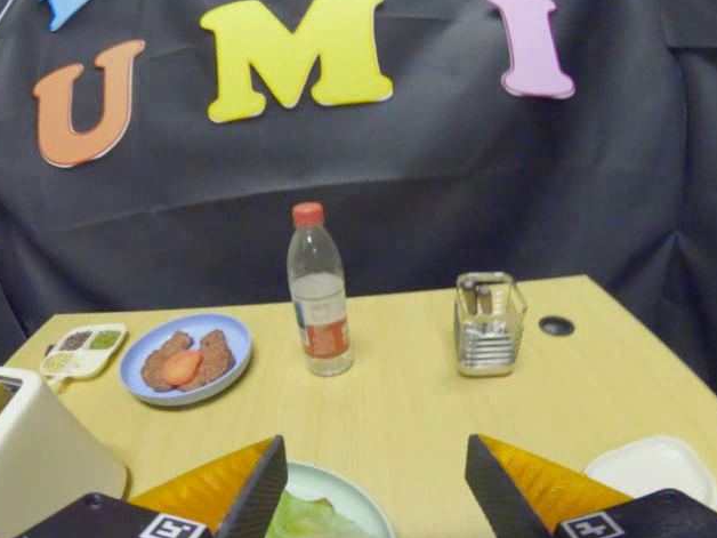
Question: i need the depth for the spot at <248, 107>
Reply in plain English.
Answer: 25.0 inches or so.

Question: Is there a bottle in view?
Answer: Yes.

Question: Is the gap between the camera and the spot at <595, 90> smaller than 16 inches?
Answer: No.

